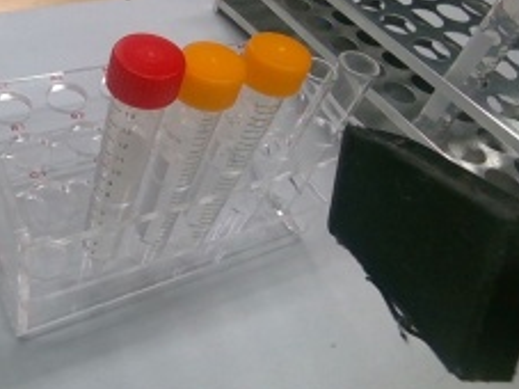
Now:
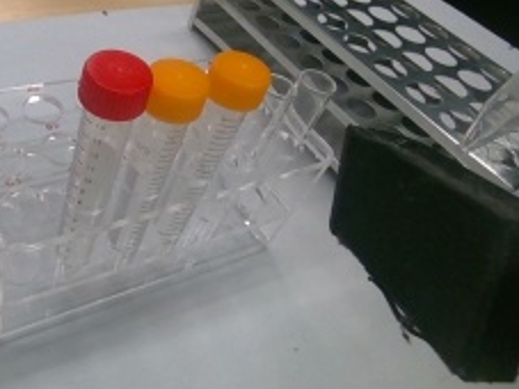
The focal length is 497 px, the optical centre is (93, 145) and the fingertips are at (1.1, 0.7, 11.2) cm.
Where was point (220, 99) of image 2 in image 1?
[256, 84]
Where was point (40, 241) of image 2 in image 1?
[66, 236]
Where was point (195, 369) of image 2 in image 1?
[228, 366]
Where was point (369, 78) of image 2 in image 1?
[407, 61]
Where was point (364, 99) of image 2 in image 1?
[402, 83]
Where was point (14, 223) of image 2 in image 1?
[40, 216]
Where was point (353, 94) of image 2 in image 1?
[390, 78]
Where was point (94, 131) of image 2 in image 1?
[124, 120]
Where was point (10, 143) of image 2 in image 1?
[33, 133]
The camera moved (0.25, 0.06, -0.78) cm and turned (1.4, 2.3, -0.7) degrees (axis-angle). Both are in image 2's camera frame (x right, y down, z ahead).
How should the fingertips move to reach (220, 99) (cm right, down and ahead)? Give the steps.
In image 1: (256, 84)
Lens distortion: small
With the camera's turn undone = (256, 84) rotated by (-1.4, -2.3, 0.7) degrees = (234, 99)
Parallax in x = 234 - 220 = 14 px
Pixels from centre = 234 - 93 = 141 px
Depth = (focal length × move right - pixels from centre × move ahead) / parallax = (497 × 0.25 - 141 × (-0.78)) / 14 = (124.25 - (-109.98)) / 14 = 234.23 / 14 = 16.7 cm
Right of the camera = (x - centre x) × depth / focal length = (220 - 93) × 16.7 / 497 = 4.3 cm
Down from the camera = (y - centre y) × depth / focal length = (99 - 145) × 16.7 / 497 = -1.5 cm
From the fingertips = (right, down, depth) - fingertips = (4.3, -1.5, 16.7) - (1.1, 0.7, 11.2) = (3.2, -2.2, 5.5) cm
Would the fingertips close on that exact spot? no
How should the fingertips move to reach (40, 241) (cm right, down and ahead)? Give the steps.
In image 1: (66, 236)
Lens distortion: small
With the camera's turn undone = (66, 236) rotated by (-1.4, -2.3, 0.7) degrees = (45, 248)
Parallax in y = 248 - 241 = 7 px, too small to triangulate
Depth by eye ≈ 16.6 cm
Right of the camera = (x - centre x) × depth / focal length = (40 - 93) × 16.6 / 497 = -1.8 cm
Down from the camera = (y - centre y) × depth / focal length = (241 - 145) × 16.6 / 497 = 3.2 cm
From the fingertips = (right, down, depth) - fingertips = (-1.8, 3.2, 16.6) - (1.1, 0.7, 11.2) = (-2.9, 2.5, 5.4) cm
Would the fingertips close on that exact spot? no
